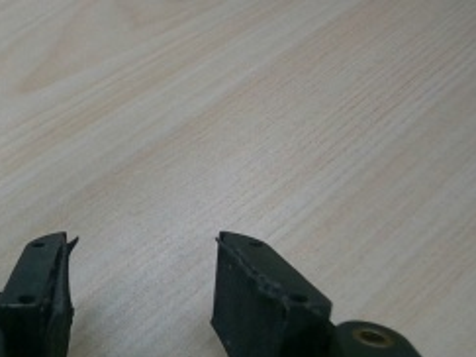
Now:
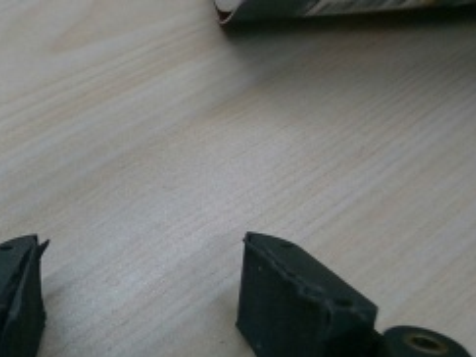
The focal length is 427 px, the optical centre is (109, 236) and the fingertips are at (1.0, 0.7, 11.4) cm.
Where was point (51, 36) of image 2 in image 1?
[21, 77]
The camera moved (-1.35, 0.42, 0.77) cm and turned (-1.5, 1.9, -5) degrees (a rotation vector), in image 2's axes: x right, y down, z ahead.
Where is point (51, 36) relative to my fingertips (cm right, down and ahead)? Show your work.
Same point in image 1: (21, 77)
Lens distortion: small
With the camera's turn undone = (21, 77) rotated by (1.5, -1.9, 5) degrees = (20, 55)
Parallax in x = 20 - 51 = -31 px
Pixels from centre = 20 - 109 = -89 px
Depth = (focal length * move right - pixels from centre * move ahead) / parallax = (427 * (-1.35) - (-89) * 0.77) / (-31) = (-576.45 - (-68.53)) / (-31) = -507.92 / (-31) = 16.4 cm
Right of the camera = (x - centre x) * depth / focal length = (51 - 109) * 16.4 / 427 = -2.2 cm
Down from the camera = (y - centre y) * depth / focal length = (36 - 236) * 16.4 / 427 = -7.7 cm
From the fingertips = (right, down, depth) - fingertips = (-2.2, -7.7, 16.4) - (1.0, 0.7, 11.4) = (-3.2, -8.4, 5.0) cm
Would the fingertips close on that exact spot? no
